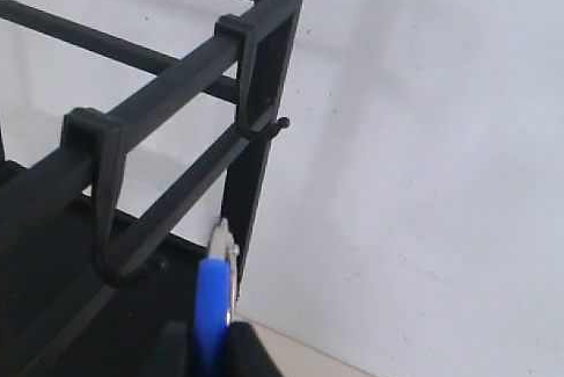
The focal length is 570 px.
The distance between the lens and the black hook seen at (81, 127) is 16 cm.
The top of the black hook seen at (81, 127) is 39 cm above the table.
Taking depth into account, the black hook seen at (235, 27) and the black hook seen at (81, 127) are 10 cm apart.
